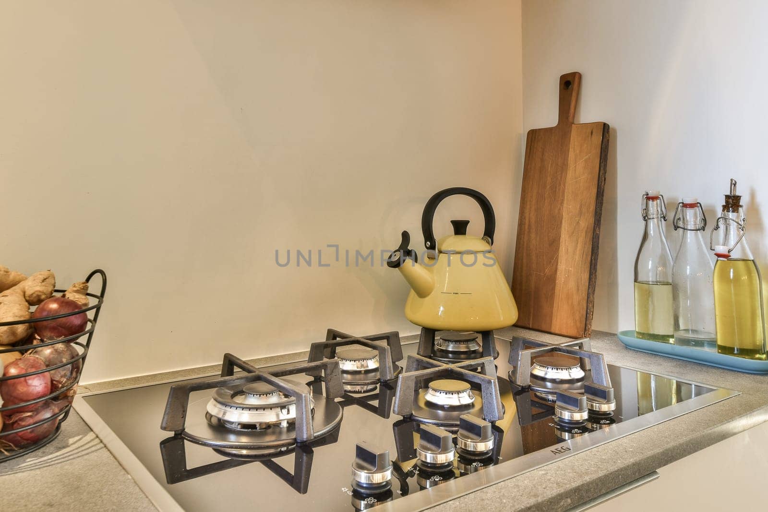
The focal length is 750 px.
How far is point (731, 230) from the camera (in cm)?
111.6
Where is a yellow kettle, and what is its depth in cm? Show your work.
Pixel: (455, 274)
Edge pixels: (433, 196), (473, 331)
Apparent span = sqrt((473 - 433)^2 + (331 - 196)^2) = 141 px
True span: about 23.2 cm
Depth = focal length * true span / apparent span = 750 * 23.2 / 141 = 123.4 cm
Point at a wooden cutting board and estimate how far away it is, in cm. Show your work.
Pixel: (560, 221)
Edge pixels: (551, 331), (574, 71)
Apparent span = sqrt((574 - 551)^2 + (331 - 71)^2) = 261 px
True span: about 47.6 cm
Depth = focal length * true span / apparent span = 750 * 47.6 / 261 = 136.8 cm
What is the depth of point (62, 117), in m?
1.049
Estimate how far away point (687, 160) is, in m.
1.232
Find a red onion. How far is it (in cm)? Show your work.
Pixel: (59, 323)
Edge pixels: (32, 324), (88, 317)
Apparent span = sqrt((88 - 32)^2 + (324 - 317)^2) = 56 px
True span: about 6.3 cm
Depth = focal length * true span / apparent span = 750 * 6.3 / 56 = 84.4 cm
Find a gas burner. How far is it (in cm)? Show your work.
Pixel: (256, 409)
Edge pixels: (163, 418), (342, 394)
Apparent span = sqrt((342 - 163)^2 + (418 - 394)^2) = 181 px
True span: about 21.5 cm
Depth = focal length * true span / apparent span = 750 * 21.5 / 181 = 89.1 cm
